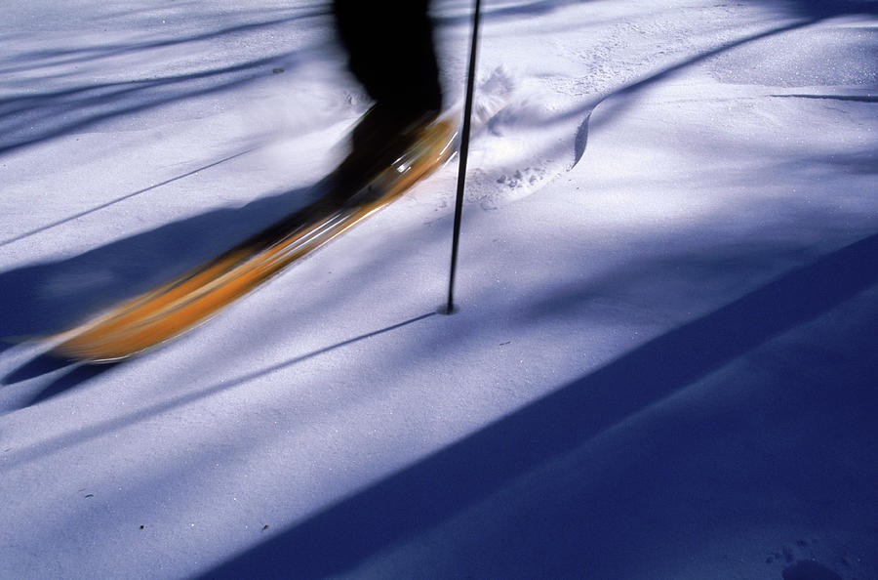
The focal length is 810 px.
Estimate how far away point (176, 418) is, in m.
1.462
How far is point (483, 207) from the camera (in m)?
1.999
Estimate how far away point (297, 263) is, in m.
1.848
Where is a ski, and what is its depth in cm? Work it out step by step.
Position in the image: (246, 261)
Opposite edges: (64, 357), (454, 144)
Apparent span = sqrt((454 - 64)**2 + (357 - 144)**2) = 444 px
True span ~ 100.0 cm
Distance = focal length * true span / apparent span = 810 * 100.0 / 444 = 182.4 cm
